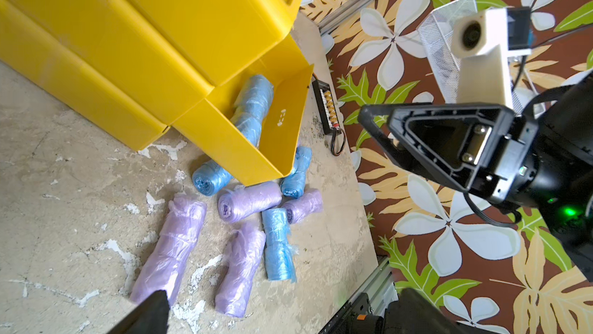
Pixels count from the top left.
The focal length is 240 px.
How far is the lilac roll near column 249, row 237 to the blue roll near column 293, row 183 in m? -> 0.137 m
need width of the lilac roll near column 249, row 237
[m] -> 0.034 m
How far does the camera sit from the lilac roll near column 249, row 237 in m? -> 0.321 m
